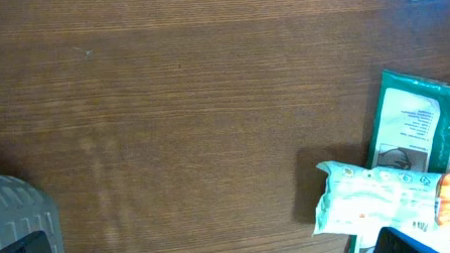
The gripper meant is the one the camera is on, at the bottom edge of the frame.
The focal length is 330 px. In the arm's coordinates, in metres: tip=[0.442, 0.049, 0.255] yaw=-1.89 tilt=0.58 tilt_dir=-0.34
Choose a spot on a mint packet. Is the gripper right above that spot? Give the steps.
Mint packet: at (437, 122)
Going straight down, the gripper lands at: (211, 193)
Error right in the image: about 0.246 m
Error up in the image: about 0.080 m
Image right, in the arm's axes = (cos(yaw), sin(yaw)) = (cos(-1.89), sin(-1.89)) = (-0.314, -0.949)
Image up, in the arm's axes = (-sin(yaw), cos(yaw)) = (0.949, -0.314)
Move = error right * image right + error up * image up = 0.246 * (-0.314, -0.949) + 0.080 * (0.949, -0.314) = (-0.001, -0.259) m
Goal = tip + move = (0.442, 0.049) + (-0.001, -0.259) = (0.441, -0.210) m
Length of the move = sqrt((-0.001)^2 + (-0.259)^2) = 0.259 m
Lined up (within 0.02 m)? 0.259 >= 0.02, so no
